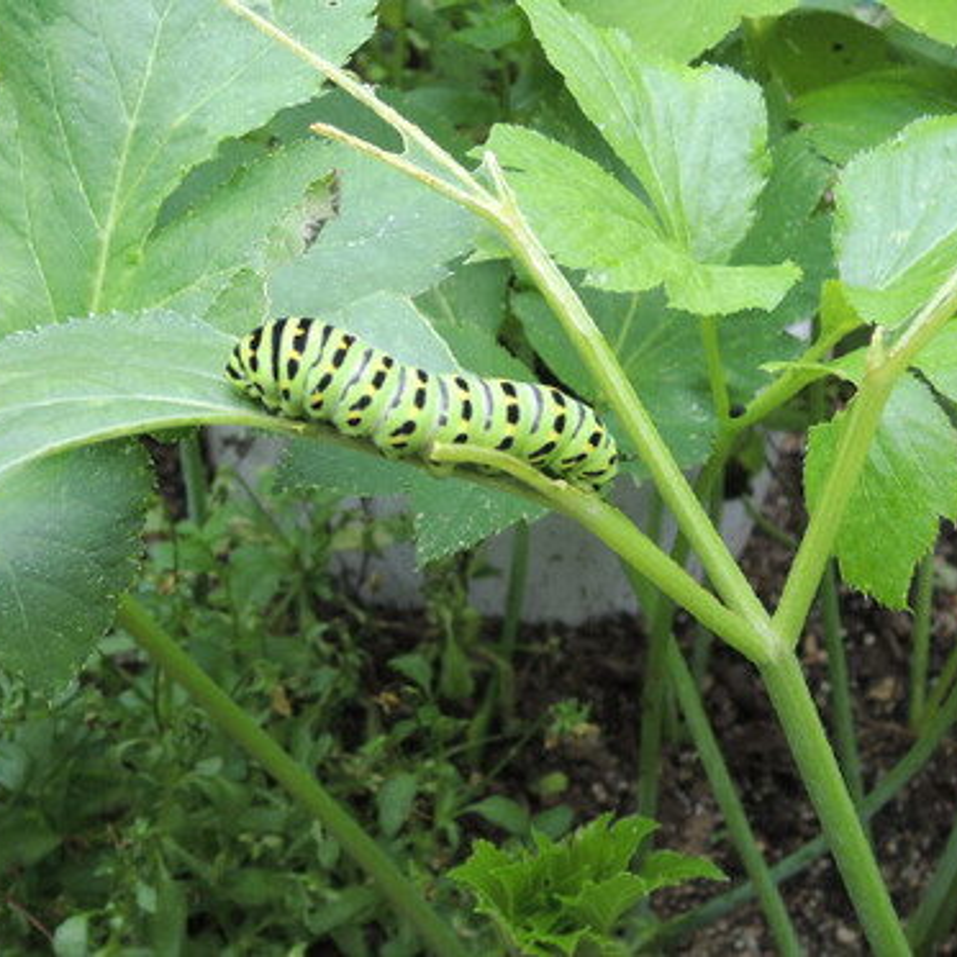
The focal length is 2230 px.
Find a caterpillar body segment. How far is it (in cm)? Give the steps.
Position in the image: (416, 401)
Edge pixels: (232, 355), (617, 452)
Size in the image = √((617 - 232)² + (452 - 355)²) = 397 px
Physical size ≈ 4.2 cm
Depth = focal length · physical size / size in the image = 2230 · 4.2 / 397 = 23.6 cm
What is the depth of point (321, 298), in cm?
27.3
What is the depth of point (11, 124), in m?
0.276
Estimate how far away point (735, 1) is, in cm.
29.3
